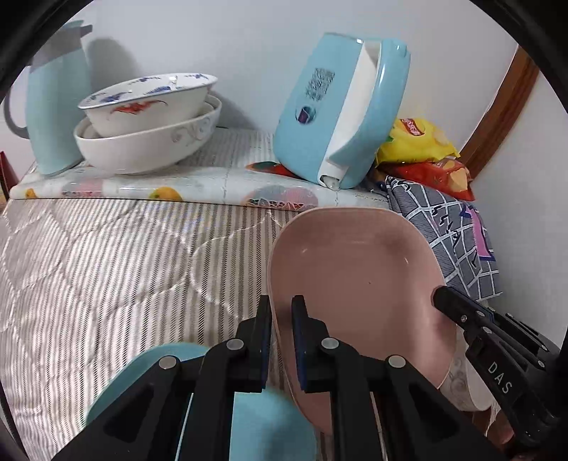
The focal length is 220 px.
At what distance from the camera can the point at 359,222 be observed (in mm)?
160

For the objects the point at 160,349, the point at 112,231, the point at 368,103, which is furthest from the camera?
the point at 112,231

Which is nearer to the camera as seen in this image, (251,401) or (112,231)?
(251,401)

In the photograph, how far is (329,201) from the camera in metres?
0.237

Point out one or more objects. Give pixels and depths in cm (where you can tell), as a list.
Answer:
- blue kettle (337,120): 19.9 cm
- blue jug (57,103)
- pink plate (359,279): 15.4 cm
- light blue plate (127,376): 10.1 cm

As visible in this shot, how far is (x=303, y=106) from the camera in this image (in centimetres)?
21.3

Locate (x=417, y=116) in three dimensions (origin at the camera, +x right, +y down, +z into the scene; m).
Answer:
(0.288, -0.274, 0.331)

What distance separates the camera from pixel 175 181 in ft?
0.657

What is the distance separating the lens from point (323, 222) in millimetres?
152

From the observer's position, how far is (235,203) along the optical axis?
0.732 feet

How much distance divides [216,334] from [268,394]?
0.211ft

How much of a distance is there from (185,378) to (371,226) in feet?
0.524

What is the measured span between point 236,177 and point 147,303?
0.503ft

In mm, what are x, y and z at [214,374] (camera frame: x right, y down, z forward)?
(-21, 42, 60)

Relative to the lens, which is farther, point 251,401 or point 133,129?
point 133,129

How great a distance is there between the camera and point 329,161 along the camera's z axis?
0.231 m

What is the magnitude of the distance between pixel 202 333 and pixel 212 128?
0.716 feet

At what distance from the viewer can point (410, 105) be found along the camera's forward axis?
1.026 ft
